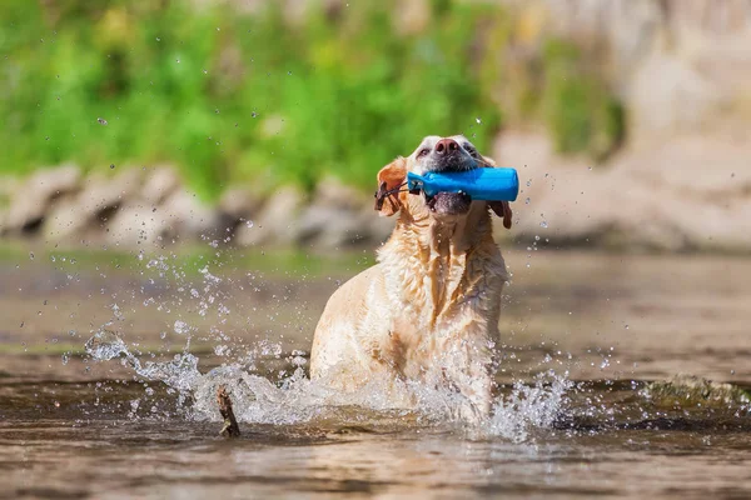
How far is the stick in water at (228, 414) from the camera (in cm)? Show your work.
Edges: (224, 385), (228, 437)
Real size: about 28.1 cm
Apparent size = sqrt((228 - 224)^2 + (437 - 385)^2) = 52 px
Focal length: about 1420 px
Depth = focal length * real size / apparent size = 1420 * 28.1 / 52 = 767.3 cm
